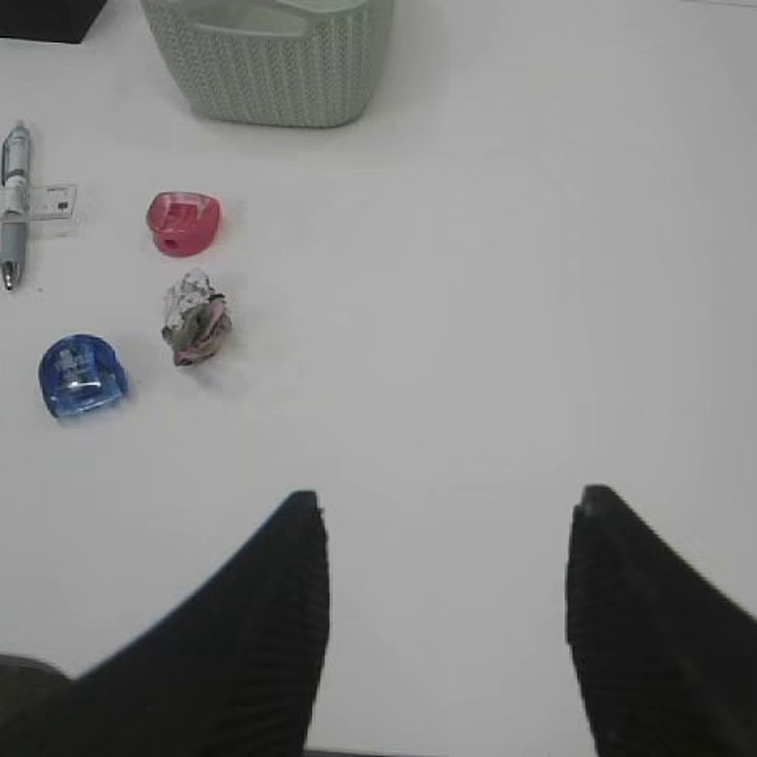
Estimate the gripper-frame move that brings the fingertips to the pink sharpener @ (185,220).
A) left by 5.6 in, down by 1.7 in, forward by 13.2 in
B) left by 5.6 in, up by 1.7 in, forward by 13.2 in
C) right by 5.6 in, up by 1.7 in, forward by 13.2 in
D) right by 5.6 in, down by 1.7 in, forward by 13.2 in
A)
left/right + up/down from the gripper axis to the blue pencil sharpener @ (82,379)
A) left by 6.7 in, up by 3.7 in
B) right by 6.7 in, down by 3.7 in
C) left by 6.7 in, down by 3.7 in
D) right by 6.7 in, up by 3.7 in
C)
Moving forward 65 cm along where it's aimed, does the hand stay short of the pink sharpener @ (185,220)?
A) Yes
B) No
B)
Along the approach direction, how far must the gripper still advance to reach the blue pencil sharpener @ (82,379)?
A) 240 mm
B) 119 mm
A)
